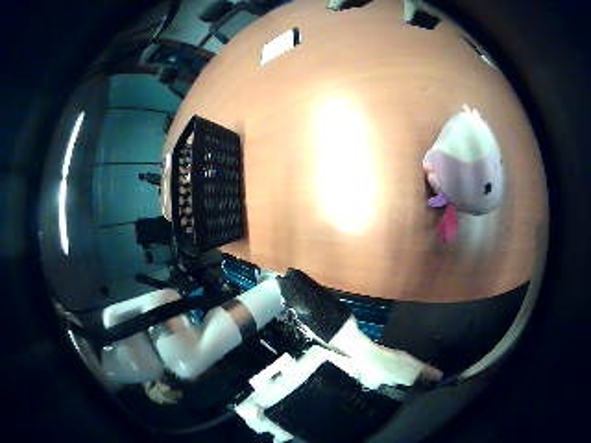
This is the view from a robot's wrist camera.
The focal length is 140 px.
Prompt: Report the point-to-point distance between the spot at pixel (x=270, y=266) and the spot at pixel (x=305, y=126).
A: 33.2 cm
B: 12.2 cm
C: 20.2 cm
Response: A

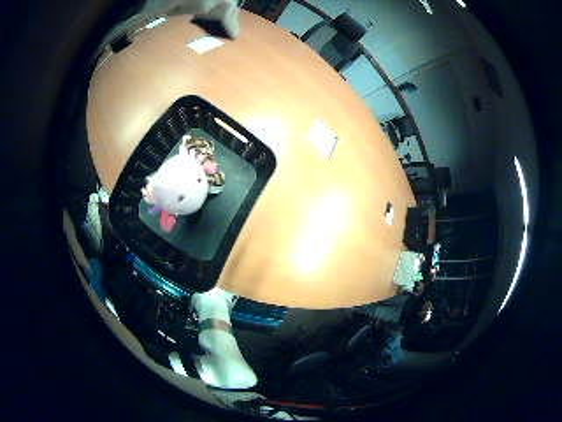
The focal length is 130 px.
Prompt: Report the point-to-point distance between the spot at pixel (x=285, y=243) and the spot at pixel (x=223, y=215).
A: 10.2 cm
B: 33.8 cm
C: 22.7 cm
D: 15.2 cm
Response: C

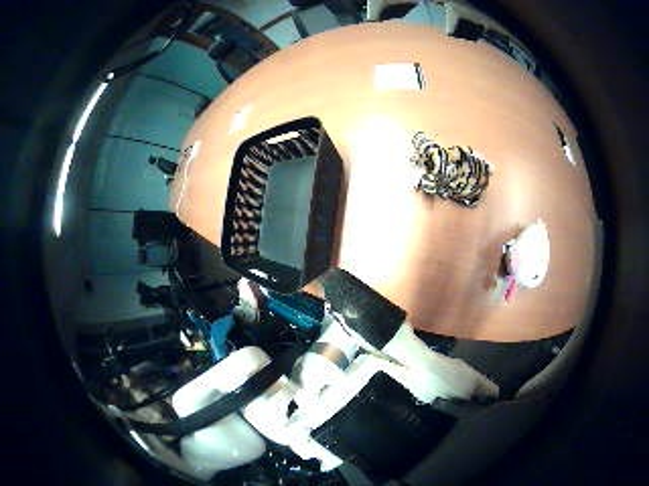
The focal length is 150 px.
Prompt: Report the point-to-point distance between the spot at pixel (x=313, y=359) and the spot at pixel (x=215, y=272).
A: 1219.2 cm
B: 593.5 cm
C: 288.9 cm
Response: C

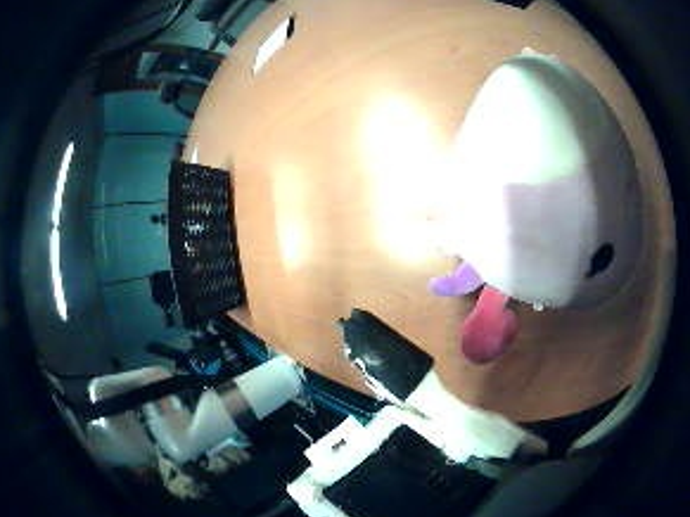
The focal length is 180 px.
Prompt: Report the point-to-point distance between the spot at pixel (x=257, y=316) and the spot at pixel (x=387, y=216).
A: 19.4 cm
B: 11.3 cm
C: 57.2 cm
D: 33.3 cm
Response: D

